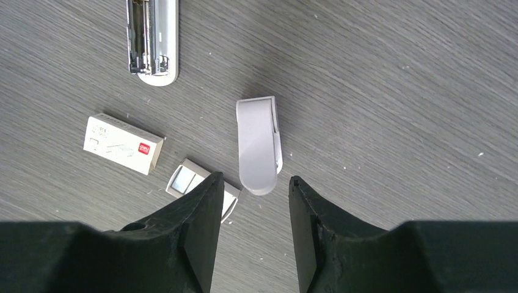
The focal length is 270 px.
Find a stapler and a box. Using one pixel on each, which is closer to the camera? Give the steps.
Stapler: at (151, 28), depth ≈ 16.8 cm
Box: at (117, 141), depth ≈ 20.4 cm
Compare the depths: 16.8 < 20.4
Closer to the camera: stapler
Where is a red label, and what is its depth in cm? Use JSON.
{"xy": [143, 148], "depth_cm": 20.4}
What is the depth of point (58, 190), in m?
0.245
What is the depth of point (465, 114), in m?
0.193
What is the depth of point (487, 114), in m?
0.192
